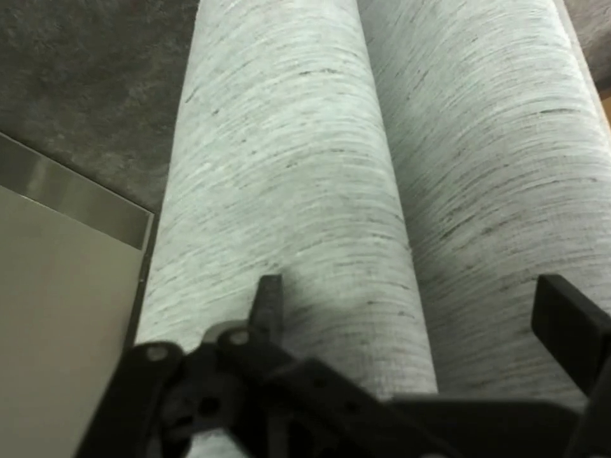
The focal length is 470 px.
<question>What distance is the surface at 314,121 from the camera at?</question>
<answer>19.4 cm</answer>
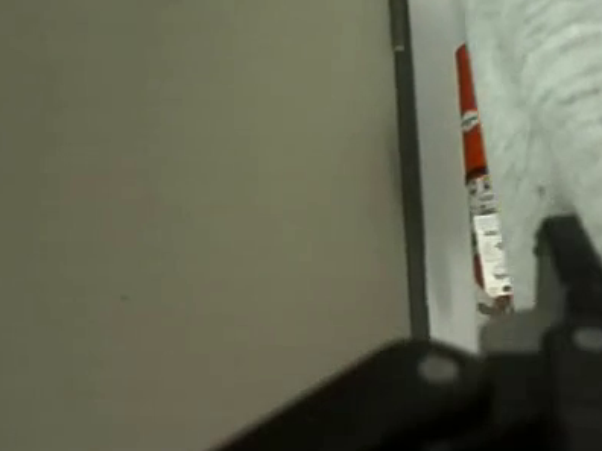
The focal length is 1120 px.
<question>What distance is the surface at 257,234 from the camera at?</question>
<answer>175.6 cm</answer>
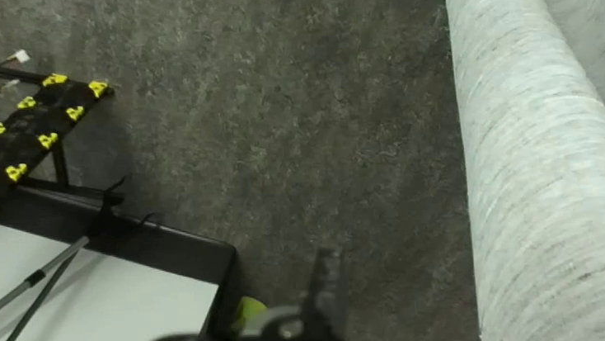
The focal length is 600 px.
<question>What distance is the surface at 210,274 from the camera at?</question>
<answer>163.5 cm</answer>
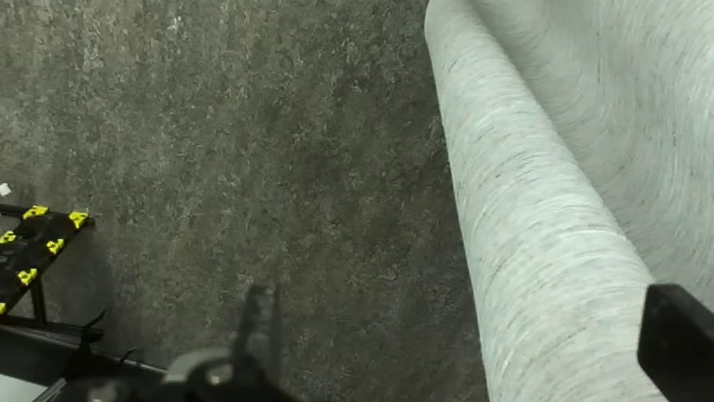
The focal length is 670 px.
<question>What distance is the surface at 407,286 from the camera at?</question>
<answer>148.9 cm</answer>
